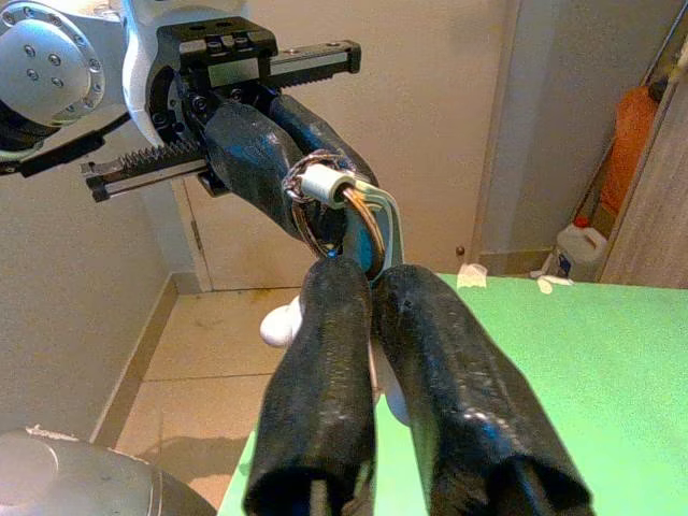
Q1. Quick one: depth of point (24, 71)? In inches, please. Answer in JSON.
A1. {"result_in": 8.0}

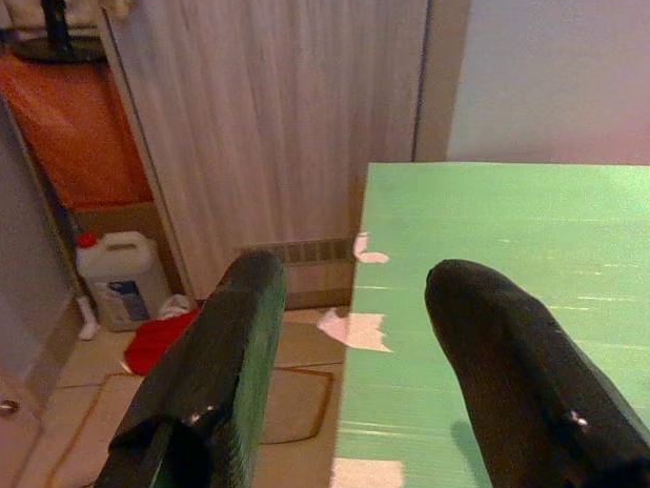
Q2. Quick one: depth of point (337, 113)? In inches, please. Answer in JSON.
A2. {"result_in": 31.0}

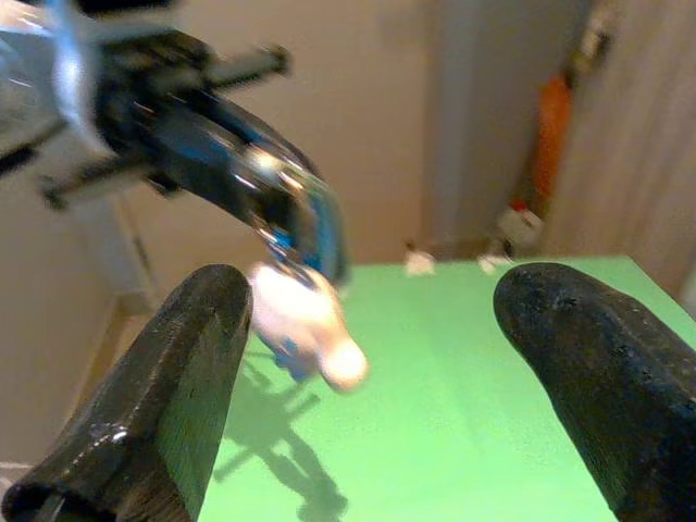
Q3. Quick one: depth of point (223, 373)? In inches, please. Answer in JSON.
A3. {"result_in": 3.2}

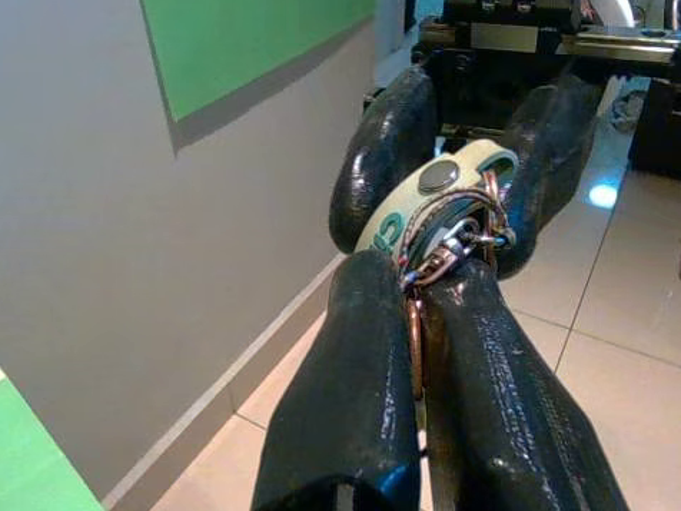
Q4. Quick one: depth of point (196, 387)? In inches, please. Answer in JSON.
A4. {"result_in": 40.0}

